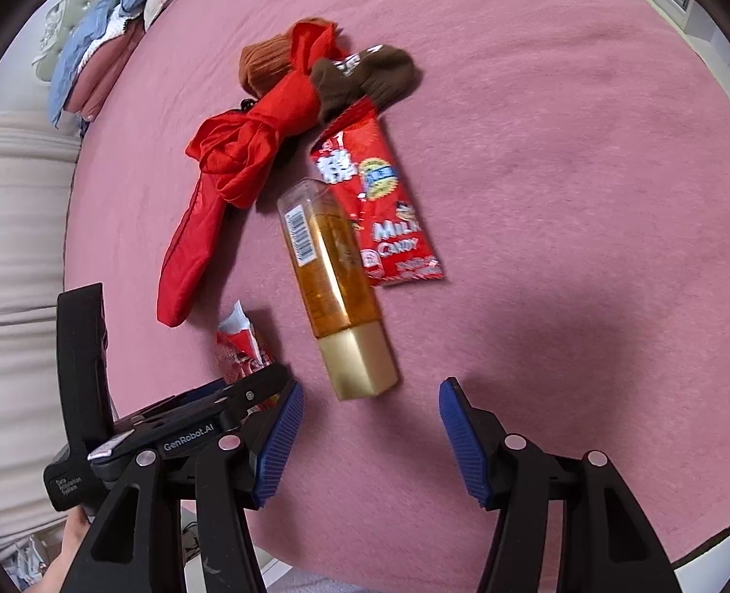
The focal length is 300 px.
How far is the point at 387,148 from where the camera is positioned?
14.3 centimetres

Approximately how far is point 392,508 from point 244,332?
15.2cm

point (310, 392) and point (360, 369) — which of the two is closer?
point (360, 369)

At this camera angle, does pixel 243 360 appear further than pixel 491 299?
Yes

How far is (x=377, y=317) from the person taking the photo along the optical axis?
15.6 centimetres

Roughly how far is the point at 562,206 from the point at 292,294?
16.5cm

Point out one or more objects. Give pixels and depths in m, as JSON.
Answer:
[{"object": "gold cap", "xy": [358, 361], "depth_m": 0.145}, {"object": "red milk candy wrapper", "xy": [380, 202], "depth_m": 0.142}]

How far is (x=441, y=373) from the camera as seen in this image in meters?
0.145

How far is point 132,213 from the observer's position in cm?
34.2

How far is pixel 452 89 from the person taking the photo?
141 mm

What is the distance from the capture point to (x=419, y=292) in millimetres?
151

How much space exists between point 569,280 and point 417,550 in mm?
194

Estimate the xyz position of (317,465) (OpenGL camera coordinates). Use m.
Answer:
(-0.034, -0.118, -0.183)

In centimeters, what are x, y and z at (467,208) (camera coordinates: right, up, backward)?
(5.2, 4.5, -14.0)

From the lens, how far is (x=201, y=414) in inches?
4.60

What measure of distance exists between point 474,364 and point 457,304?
31mm

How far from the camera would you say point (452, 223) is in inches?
5.67

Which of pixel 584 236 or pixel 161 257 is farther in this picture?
pixel 161 257
